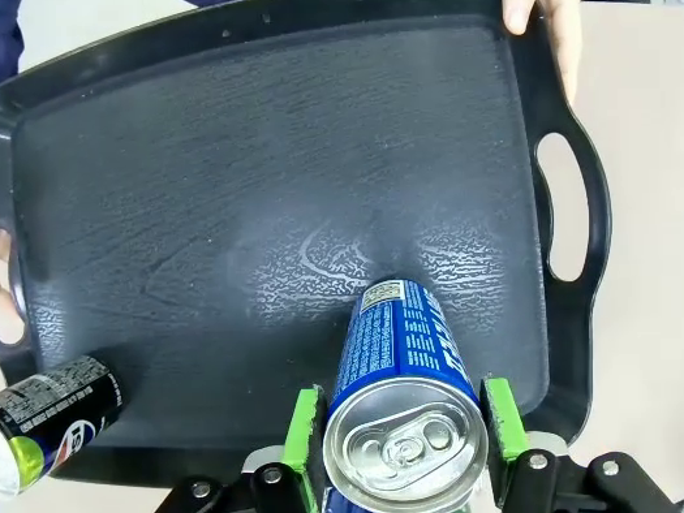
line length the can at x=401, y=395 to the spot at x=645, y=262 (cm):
40.3
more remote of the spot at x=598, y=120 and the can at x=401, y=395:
spot at x=598, y=120
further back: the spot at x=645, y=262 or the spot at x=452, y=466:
spot at x=645, y=262
